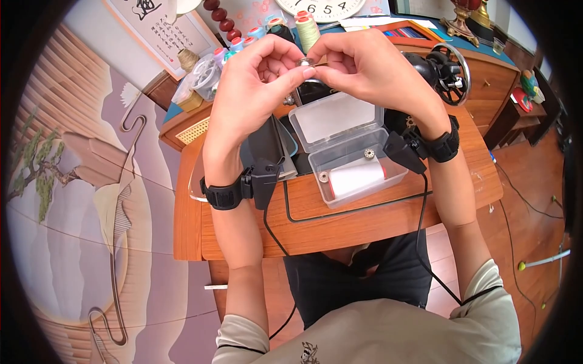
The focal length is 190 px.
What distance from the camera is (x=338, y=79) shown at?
0.497 feet

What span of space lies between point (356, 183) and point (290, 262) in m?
0.446

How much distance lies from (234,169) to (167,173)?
947 mm

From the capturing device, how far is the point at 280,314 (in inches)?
36.98

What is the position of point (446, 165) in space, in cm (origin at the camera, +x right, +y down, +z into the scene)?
(18.4, -2.9, 16.3)

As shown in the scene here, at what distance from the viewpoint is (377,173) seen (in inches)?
12.30

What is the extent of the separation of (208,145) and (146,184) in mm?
950

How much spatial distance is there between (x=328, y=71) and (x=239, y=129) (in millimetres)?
104

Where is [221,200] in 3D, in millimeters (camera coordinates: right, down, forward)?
(-82, 12, 206)

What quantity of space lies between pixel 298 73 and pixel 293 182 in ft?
0.895

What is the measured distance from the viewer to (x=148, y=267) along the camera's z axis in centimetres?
68.5

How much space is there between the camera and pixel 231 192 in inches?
8.24

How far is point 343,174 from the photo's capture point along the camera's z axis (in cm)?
32.1

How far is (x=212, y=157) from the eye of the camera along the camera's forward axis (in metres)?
0.171

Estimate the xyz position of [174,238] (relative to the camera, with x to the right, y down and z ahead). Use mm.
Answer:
(-382, 160, 510)

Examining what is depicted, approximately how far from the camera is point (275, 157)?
1.175 ft

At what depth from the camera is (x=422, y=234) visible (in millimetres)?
479

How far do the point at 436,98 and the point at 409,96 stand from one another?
36 millimetres
